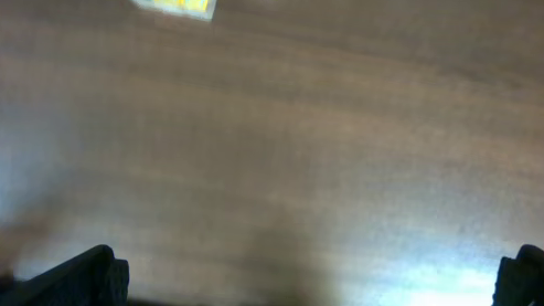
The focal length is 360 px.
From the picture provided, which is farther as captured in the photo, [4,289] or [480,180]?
[4,289]

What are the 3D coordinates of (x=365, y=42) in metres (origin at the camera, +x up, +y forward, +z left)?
(0.132, 0.416, -0.112)

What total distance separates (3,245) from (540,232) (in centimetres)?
62.7

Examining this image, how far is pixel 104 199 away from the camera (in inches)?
17.10

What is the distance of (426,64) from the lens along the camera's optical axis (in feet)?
1.348

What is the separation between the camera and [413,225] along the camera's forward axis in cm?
40.9

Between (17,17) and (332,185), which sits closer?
(332,185)

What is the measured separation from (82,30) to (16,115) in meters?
0.129

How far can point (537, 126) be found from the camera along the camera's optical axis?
0.401 meters

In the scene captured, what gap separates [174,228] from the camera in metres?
0.428

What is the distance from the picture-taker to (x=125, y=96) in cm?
43.5

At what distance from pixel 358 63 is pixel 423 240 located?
0.220 metres

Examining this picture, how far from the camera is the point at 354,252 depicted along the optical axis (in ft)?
1.355

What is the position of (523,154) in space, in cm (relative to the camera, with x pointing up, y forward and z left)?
(-0.2, 40.2, -29.6)

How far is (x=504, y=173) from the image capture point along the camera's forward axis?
0.403m

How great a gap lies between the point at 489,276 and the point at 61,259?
19.62 inches

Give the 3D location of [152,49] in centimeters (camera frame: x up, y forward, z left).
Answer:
(12.5, 43.3, 14.3)

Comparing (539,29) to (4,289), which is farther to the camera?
(4,289)

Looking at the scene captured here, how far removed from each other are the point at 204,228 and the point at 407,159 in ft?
0.820

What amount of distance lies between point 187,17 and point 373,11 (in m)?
0.225

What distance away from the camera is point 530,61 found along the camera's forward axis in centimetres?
40.3
